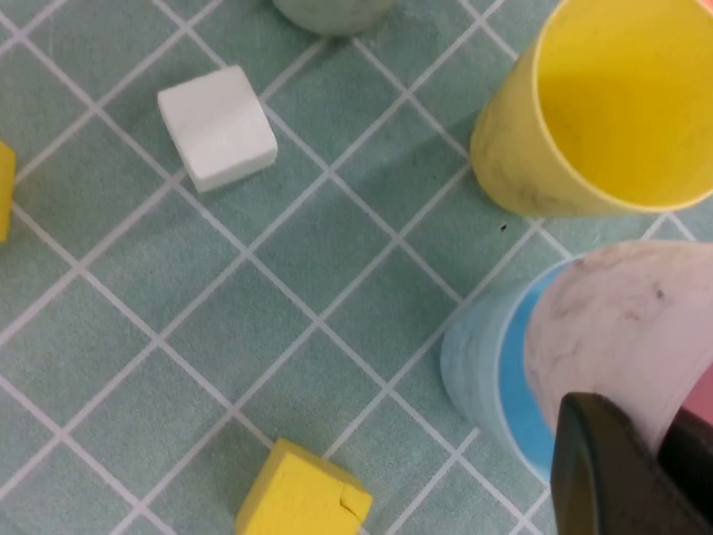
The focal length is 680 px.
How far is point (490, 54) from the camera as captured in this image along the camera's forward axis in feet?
1.035

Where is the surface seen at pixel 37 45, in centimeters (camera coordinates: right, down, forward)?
(-13.1, -9.4, 27.8)

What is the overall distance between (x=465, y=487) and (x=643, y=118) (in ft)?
0.548

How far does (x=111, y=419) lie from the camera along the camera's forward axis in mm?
263

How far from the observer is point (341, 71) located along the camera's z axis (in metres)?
0.300

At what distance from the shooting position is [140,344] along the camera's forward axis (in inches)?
10.58

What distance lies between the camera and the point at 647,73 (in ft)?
0.854

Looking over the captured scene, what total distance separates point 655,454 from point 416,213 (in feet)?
0.690

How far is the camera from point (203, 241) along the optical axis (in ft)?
0.914

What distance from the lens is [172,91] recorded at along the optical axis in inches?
9.95

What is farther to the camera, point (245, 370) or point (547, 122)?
point (547, 122)

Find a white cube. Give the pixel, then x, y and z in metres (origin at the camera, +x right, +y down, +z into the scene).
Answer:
[217,126], at (-0.053, -0.056, 0.254)

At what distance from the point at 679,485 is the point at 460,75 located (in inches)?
9.88

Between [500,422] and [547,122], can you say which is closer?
[500,422]

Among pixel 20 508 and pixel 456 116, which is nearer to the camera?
pixel 20 508

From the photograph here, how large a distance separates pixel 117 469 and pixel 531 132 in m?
0.196

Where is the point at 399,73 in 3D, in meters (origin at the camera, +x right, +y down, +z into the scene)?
(0.018, -0.092, 0.306)

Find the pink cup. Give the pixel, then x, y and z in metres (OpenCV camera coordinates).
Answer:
(635, 333), at (0.043, 0.009, 0.107)

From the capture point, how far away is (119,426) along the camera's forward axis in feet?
0.864
